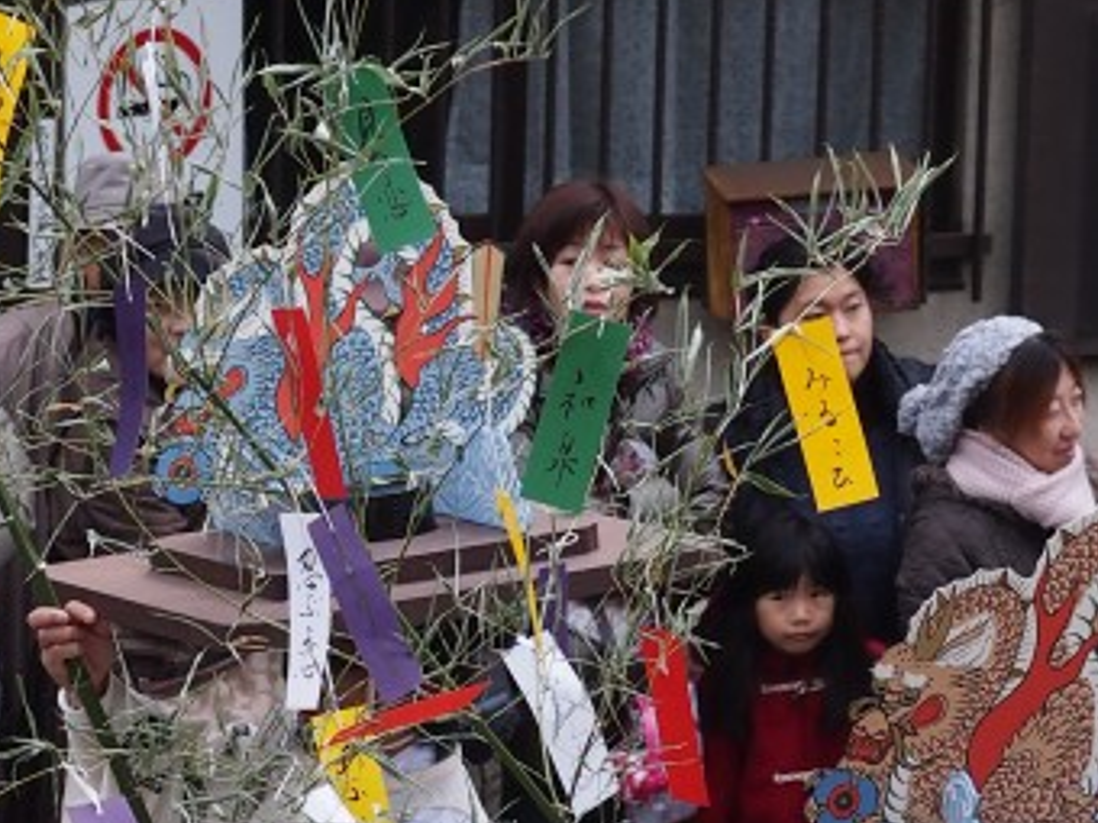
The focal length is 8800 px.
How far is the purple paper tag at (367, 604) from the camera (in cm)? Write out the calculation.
Opposite edges: (321, 508), (406, 701)
Real span ≈ 23.5 cm
Span in the image = √((406 - 321)² + (701 - 508)²) = 211 px
Distance = focal length × real span / span in the image = 8800 × 23.5 / 211 = 980.1 cm
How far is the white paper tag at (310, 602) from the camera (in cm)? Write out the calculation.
Opposite edges: (304, 512), (309, 718)
Real span ≈ 23.2 cm
Span in the image = √((309 - 304)² + (718 - 512)²) = 206 px
Distance = focal length × real span / span in the image = 8800 × 23.2 / 206 = 991.1 cm
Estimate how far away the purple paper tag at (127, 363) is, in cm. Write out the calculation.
Opposite edges: (133, 271), (128, 474)
Real span ≈ 24.6 cm
Span in the image = √((133 - 128)² + (474 - 271)²) = 203 px
Distance = focal length × real span / span in the image = 8800 × 24.6 / 203 = 1066.4 cm
